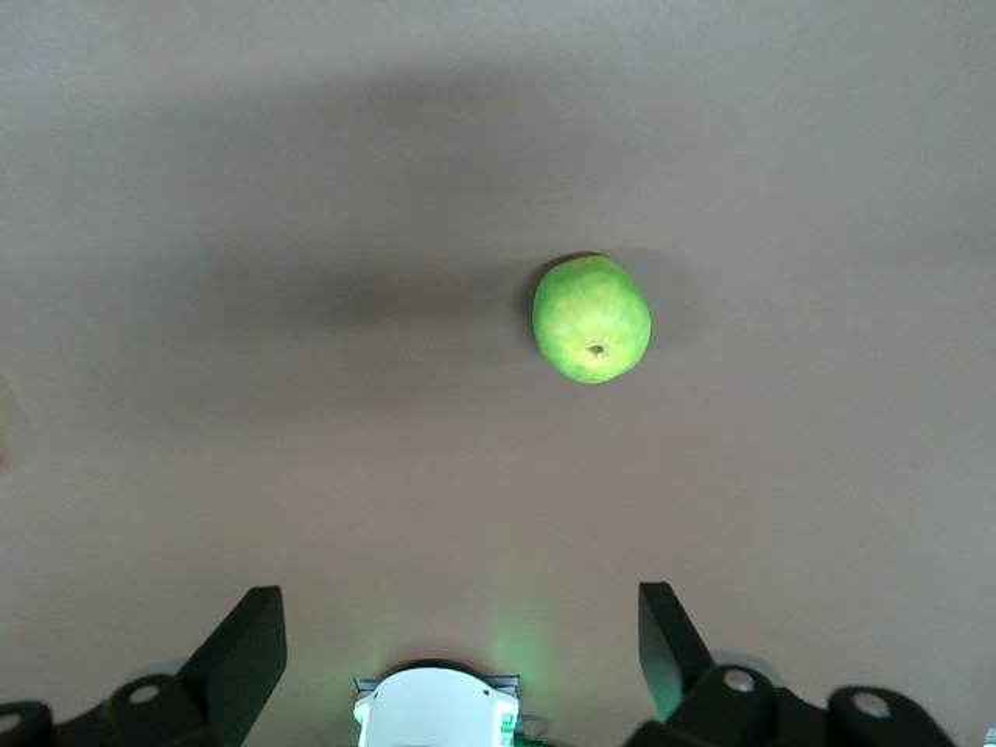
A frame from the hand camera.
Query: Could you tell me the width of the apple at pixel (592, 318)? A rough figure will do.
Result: about 74 mm
